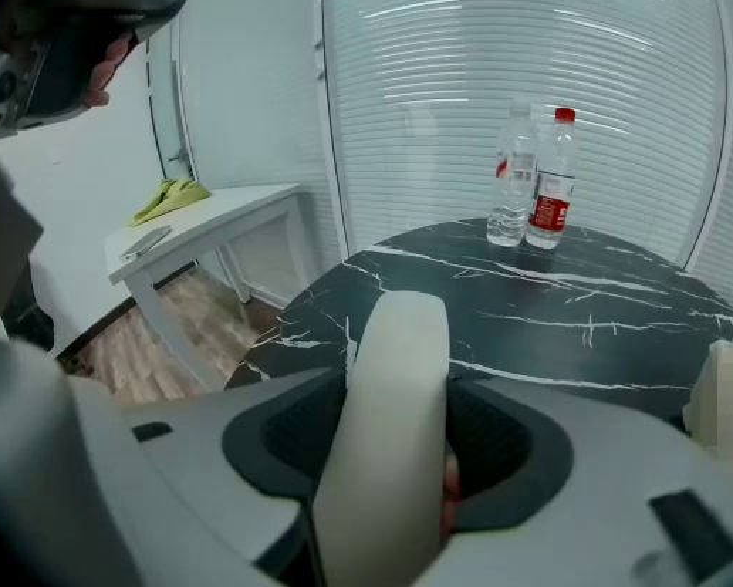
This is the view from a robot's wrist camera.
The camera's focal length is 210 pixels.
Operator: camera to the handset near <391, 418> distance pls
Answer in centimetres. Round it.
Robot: 10 cm
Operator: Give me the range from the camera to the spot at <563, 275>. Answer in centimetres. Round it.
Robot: 22 cm
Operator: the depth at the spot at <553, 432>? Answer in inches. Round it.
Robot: 2 in
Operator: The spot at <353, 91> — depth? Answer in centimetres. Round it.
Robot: 43 cm
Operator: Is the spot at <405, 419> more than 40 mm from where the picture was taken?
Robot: yes
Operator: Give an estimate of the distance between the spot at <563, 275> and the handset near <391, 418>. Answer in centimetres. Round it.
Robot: 29 cm
